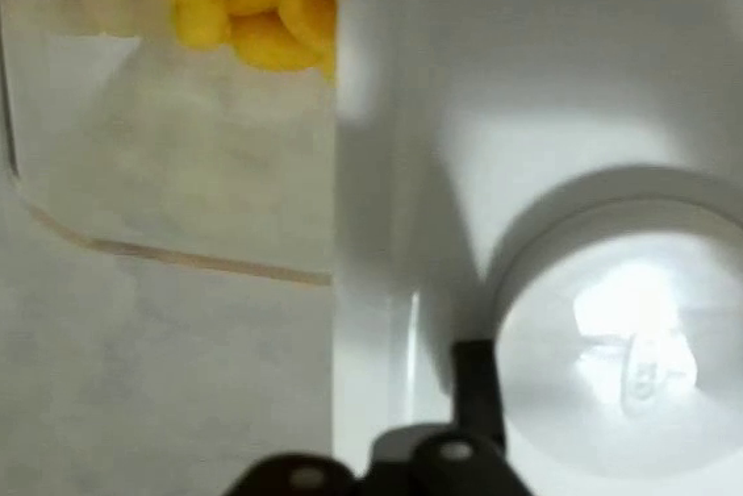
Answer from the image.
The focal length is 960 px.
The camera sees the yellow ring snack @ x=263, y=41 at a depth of 33.1 centimetres.
